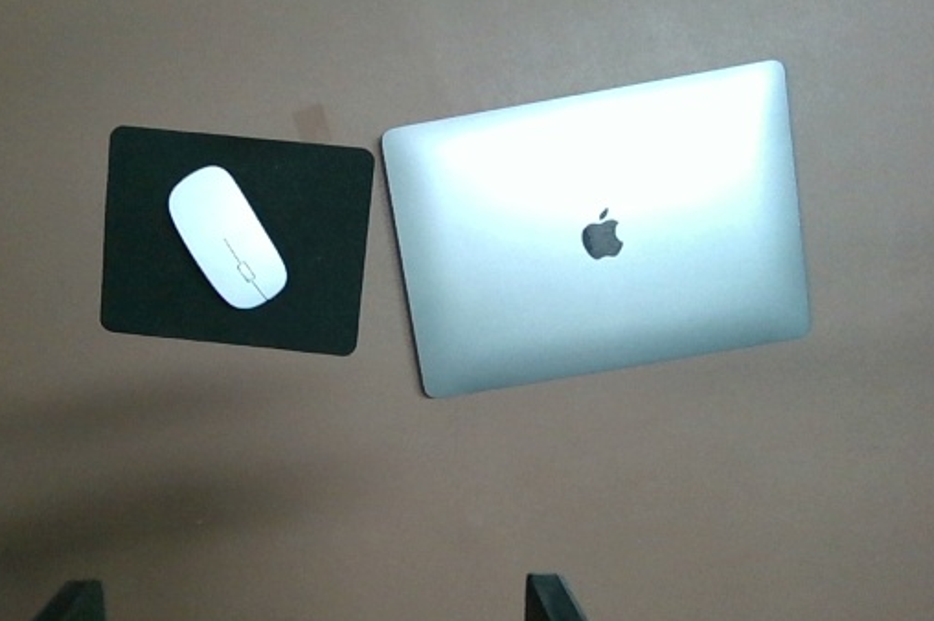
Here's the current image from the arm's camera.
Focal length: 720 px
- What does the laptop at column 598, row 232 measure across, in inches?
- around 8.3in
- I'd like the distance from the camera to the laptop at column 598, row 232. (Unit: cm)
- around 54.1cm
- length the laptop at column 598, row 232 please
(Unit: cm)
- around 30.1cm
